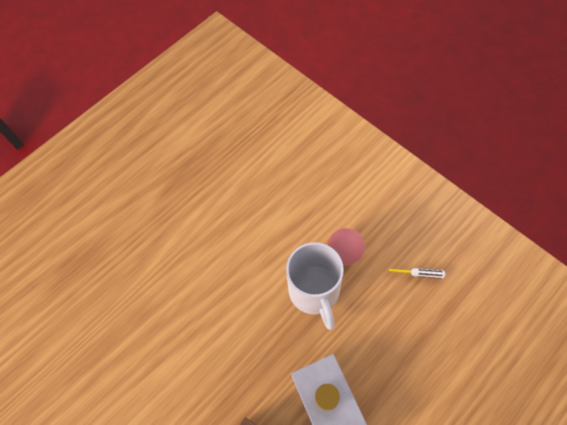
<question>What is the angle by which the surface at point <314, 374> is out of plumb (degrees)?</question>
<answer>90</answer>
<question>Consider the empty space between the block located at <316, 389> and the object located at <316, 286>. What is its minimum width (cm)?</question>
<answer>3.3</answer>
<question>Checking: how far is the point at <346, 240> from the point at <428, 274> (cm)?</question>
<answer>13.8</answer>
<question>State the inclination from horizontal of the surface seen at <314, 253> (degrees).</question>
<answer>90</answer>
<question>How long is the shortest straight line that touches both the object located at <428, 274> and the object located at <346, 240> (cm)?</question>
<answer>4.6</answer>
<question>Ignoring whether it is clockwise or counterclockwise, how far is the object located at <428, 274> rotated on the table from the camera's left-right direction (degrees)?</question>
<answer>5</answer>
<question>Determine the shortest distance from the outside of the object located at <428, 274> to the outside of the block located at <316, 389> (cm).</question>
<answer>15.9</answer>
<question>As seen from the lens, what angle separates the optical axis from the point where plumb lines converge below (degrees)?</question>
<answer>25</answer>
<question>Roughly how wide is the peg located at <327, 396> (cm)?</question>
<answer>3.2</answer>
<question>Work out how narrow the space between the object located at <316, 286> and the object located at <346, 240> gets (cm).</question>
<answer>0.9</answer>
